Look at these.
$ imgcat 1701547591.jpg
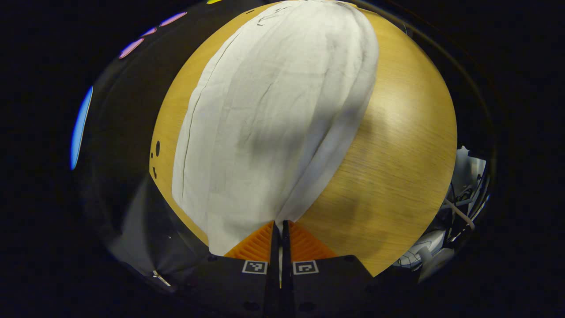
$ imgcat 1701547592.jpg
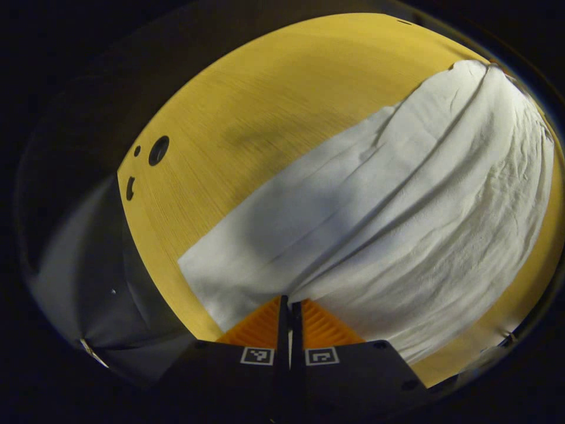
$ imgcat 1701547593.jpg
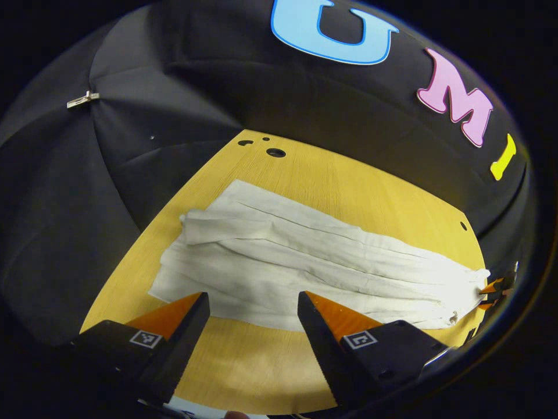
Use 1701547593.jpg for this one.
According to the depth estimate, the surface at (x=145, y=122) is 0.403 meters from the camera.
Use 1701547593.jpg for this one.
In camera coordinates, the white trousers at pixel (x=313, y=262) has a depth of 0.251 meters.
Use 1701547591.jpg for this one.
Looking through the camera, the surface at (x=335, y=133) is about 0.119 meters away.
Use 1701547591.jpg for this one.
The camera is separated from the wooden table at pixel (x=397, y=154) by 0.101 meters.
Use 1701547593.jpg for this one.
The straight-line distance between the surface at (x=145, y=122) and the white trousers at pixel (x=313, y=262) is 0.615 meters.
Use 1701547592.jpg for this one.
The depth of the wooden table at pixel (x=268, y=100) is 0.187 meters.
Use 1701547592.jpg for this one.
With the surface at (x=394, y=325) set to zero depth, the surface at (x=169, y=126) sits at 0.145 meters.
